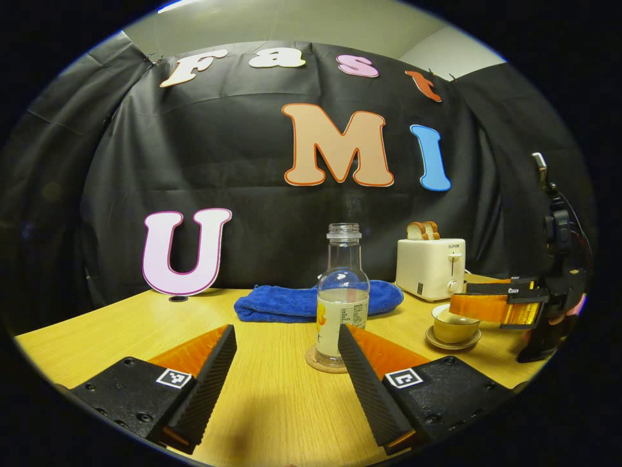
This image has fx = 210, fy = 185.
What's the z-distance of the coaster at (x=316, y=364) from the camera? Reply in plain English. The camera is separated from the coaster at (x=316, y=364) by 219 millimetres.
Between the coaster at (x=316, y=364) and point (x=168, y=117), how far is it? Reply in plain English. Point (x=168, y=117) and the coaster at (x=316, y=364) sit about 954 millimetres from each other.
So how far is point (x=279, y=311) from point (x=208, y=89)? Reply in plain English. The real-world distance between point (x=279, y=311) and point (x=208, y=89) is approximately 899 millimetres.
